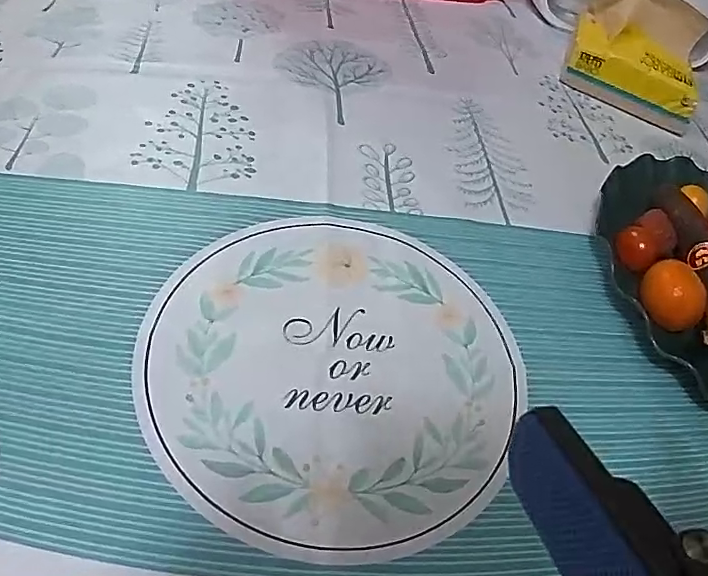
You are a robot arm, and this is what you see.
Q: So how far away from us is pixel (571, 91) in this picture?
(1) 108.2 cm
(2) 76.2 cm
(3) 53.7 cm
(4) 153.6 cm
A: (3) 53.7 cm
Q: What's the as-the-crow-flies distance from the dark green scalloped fruit plate seen at (630, 179) to pixel (152, 214)?
(1) 66.1 cm
(2) 33.8 cm
A: (2) 33.8 cm
Q: How much distance separates the camera from the dark green scalloped fruit plate seen at (630, 179)?
(1) 42.2 cm
(2) 203.7 cm
(3) 19.2 cm
(4) 92.7 cm
A: (1) 42.2 cm
Q: how about pixel (23, 445), is it farther than 20 cm from the camera
(1) No
(2) Yes
A: (2) Yes
Q: How far back from the lens is pixel (152, 214)?
(1) 51.2 cm
(2) 34.8 cm
A: (2) 34.8 cm
Q: What depth does the camera see pixel (622, 35) at?
(1) 29.9 cm
(2) 49.8 cm
A: (2) 49.8 cm
Q: Kindly provide the distance between pixel (92, 240) and pixel (571, 91).
(1) 10.0 cm
(2) 21.1 cm
(3) 4.8 cm
(4) 44.3 cm
A: (4) 44.3 cm
